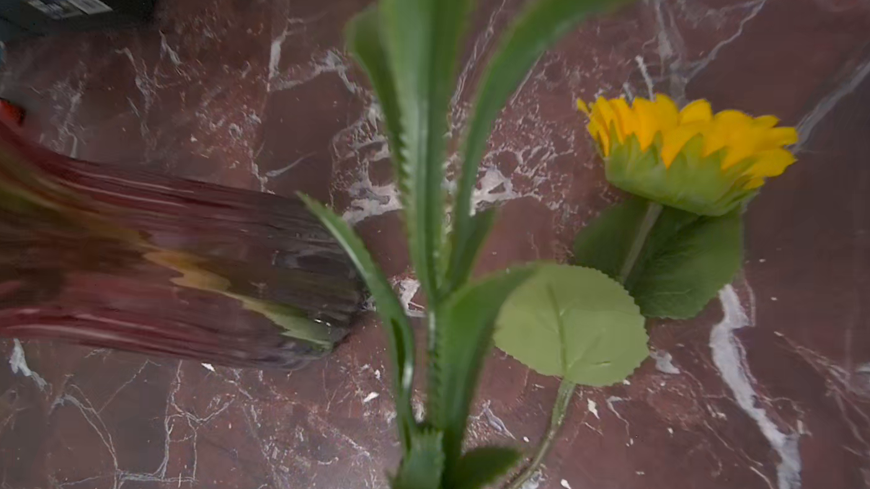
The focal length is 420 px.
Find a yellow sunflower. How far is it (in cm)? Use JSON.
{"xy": [694, 157], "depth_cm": 17.9}
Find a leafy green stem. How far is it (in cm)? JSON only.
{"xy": [567, 390], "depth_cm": 21.9}
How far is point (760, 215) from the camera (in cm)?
21.6
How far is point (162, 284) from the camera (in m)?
0.172
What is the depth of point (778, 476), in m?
0.195
